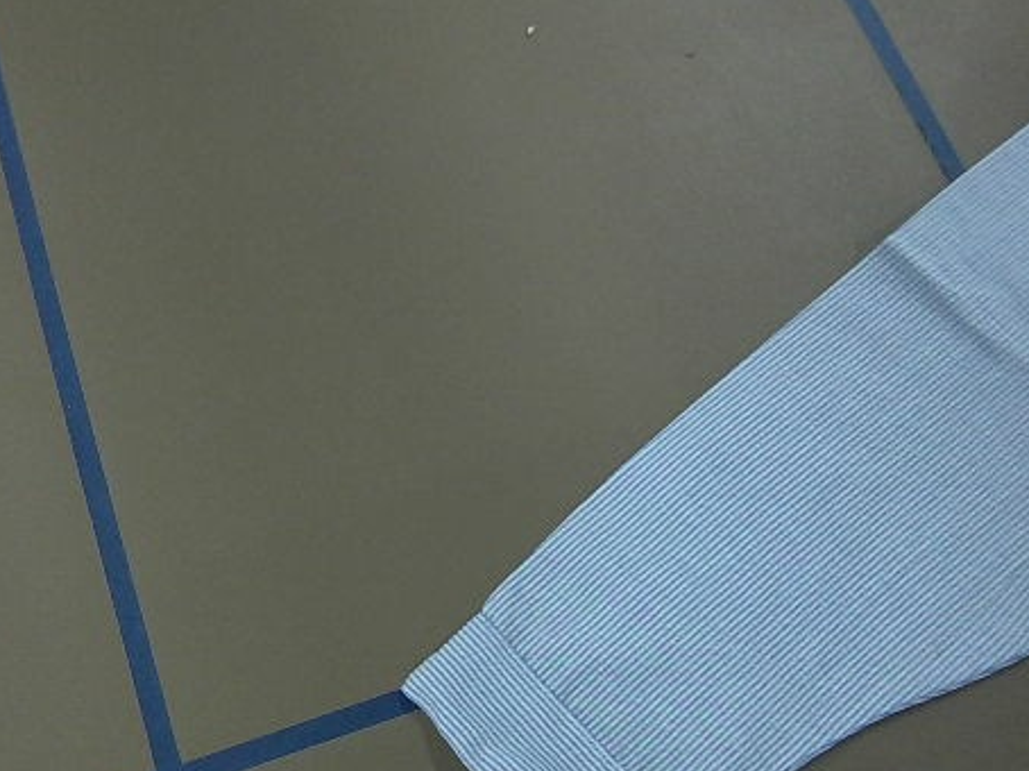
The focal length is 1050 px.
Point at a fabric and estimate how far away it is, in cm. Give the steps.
Pixel: (894, 509)
Edge pixels: (758, 352), (1018, 658)
Size in the image = sqrt((1018 - 758)^2 + (658 - 352)^2) = 402 px
True size ≈ 15.8 cm
Distance from the camera = focal length * true size / size in the image = 1050 * 15.8 / 402 = 41.3 cm
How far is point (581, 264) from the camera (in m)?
0.464
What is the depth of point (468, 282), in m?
0.463
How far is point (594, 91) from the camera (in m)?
0.488
